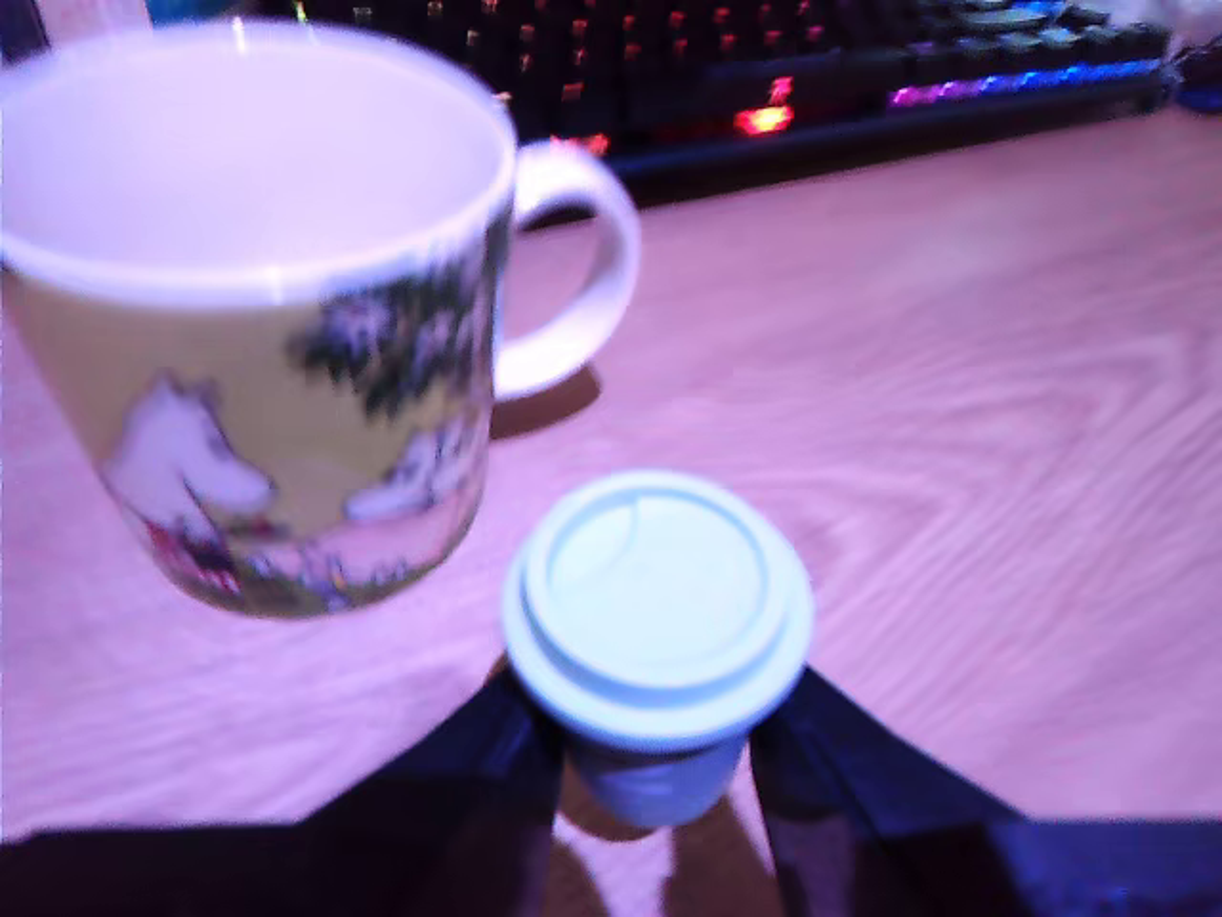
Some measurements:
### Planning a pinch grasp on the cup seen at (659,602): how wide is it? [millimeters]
34 millimeters.

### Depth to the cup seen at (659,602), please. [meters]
0.099 meters.

